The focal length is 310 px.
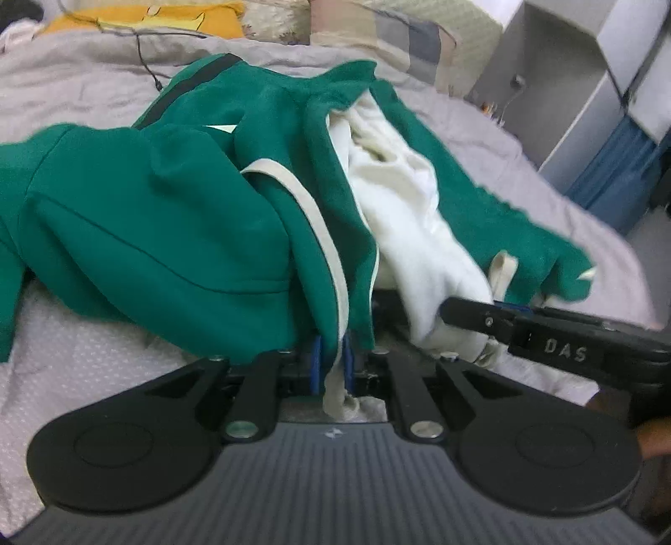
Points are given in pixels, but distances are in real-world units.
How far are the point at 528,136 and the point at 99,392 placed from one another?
2180mm

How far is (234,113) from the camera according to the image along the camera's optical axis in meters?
0.359

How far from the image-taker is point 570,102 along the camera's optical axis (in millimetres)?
1326

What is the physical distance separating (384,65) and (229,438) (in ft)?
3.596

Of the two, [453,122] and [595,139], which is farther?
[595,139]

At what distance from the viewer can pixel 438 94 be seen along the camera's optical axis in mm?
1042

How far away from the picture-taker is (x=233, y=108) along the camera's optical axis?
366mm

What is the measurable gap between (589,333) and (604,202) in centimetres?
265.9

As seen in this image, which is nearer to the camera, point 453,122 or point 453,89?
point 453,122

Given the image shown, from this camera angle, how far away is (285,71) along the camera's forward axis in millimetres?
633

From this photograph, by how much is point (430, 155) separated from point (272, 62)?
0.485 metres

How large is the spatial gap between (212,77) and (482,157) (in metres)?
0.728

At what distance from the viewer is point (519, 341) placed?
0.411 ft

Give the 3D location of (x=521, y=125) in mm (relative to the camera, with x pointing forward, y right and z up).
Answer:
(1632, 1168, 868)

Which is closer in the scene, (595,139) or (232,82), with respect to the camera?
(232,82)

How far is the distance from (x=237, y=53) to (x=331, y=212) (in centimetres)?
62.8

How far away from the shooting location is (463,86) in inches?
56.77

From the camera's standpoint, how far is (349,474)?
0.158 feet

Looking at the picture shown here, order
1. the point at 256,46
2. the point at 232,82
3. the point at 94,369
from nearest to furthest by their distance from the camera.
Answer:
1. the point at 94,369
2. the point at 232,82
3. the point at 256,46

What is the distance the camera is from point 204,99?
361 mm

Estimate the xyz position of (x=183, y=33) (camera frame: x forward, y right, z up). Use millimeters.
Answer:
(492, -341, 501)

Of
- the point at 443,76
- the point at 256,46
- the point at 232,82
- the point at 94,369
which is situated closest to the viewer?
the point at 94,369

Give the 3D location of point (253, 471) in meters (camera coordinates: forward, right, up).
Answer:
(0.048, -0.016, -0.039)
